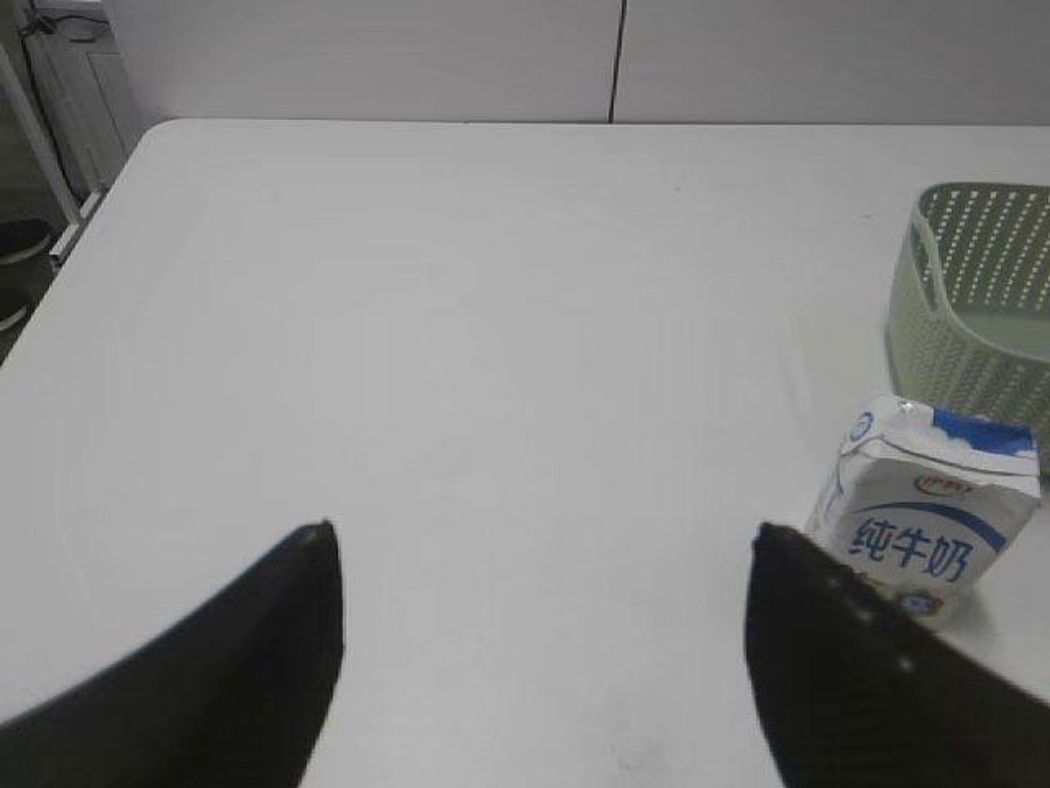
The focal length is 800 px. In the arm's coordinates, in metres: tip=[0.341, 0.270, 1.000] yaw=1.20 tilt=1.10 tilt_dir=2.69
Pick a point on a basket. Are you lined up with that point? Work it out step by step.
Basket: pixel (990, 353)
Going straight down, the gripper lands: below the image
Gap right in the image ≈ 0.241 m
Gap up in the image ≈ 0.214 m
Image right, in the arm's axes = (cos(yaw), sin(yaw)) = (cos(1.20), sin(1.20)) = (0.362, 0.932)
Image up, in the arm's axes = (-sin(yaw), cos(yaw)) = (-0.932, 0.362)
Move = gap right × image right + gap up × image up = 0.241 × (0.362, 0.932) + 0.214 × (-0.932, 0.362) = (-0.112, 0.302) m
Goal = tip + move = (0.341, 0.270) + (-0.112, 0.302) = (0.229, 0.572) m
Length of the move = √((-0.112)² + 0.302²) = 0.322 m
Lined up (within 0.02 m)? 0.322 ≥ 0.02, so no
